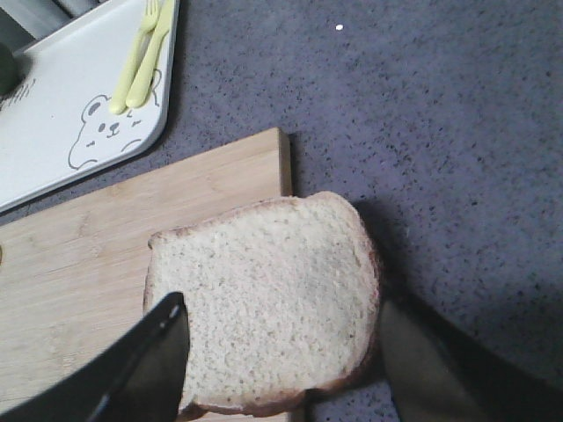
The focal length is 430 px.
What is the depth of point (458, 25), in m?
0.280
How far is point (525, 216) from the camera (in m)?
0.207
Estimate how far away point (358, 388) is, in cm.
20.7
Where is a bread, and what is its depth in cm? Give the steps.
Position in the image: (265, 290)
Edge pixels: (236, 208), (298, 405)
Size in pixels = sqrt((298 - 236)^2 + (405 - 208)^2) = 207 px
Real size ≈ 10.8 cm
Distance = focal length * real size / size in pixels = 430 * 10.8 / 207 = 22.4 cm
